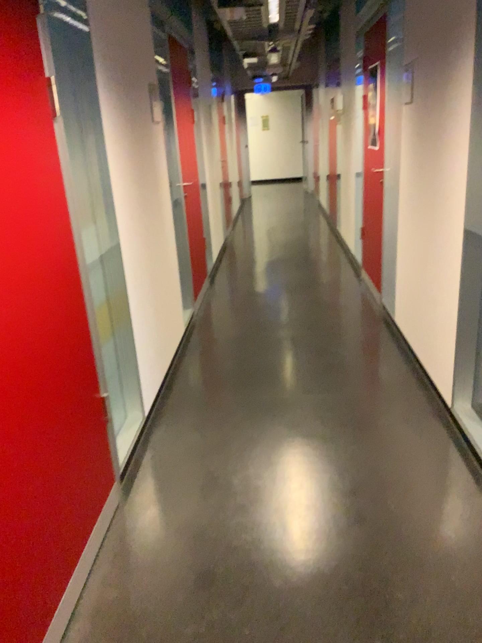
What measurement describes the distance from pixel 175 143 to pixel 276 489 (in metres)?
2.69

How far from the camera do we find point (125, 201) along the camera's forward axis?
257cm

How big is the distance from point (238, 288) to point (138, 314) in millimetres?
2370

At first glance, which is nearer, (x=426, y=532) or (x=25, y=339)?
(x=25, y=339)

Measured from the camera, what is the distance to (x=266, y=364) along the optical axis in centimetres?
342

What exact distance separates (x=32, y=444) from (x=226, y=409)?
149 centimetres

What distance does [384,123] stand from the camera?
3416mm

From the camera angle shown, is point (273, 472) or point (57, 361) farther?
point (273, 472)

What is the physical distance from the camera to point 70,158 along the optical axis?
209cm

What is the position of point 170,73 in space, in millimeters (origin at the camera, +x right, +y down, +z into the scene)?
(-489, -1706, 3799)

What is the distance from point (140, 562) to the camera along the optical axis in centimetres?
190

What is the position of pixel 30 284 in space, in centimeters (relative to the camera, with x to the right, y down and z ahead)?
(-60, -9, 153)

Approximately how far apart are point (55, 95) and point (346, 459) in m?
1.85

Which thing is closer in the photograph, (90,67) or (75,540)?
(75,540)

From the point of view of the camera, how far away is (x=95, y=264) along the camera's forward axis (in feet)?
7.11

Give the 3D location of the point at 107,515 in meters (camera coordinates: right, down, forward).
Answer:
(-0.52, 0.79, 2.12)

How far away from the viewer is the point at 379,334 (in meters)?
3.77

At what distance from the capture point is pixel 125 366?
2570 mm

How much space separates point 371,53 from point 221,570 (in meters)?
3.76

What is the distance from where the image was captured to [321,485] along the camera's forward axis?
88.3 inches

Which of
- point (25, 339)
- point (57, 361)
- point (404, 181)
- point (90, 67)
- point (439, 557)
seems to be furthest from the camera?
point (404, 181)

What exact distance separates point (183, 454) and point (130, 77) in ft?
6.01

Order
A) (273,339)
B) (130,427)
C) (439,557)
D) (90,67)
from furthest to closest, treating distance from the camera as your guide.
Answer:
(273,339) > (130,427) > (90,67) > (439,557)
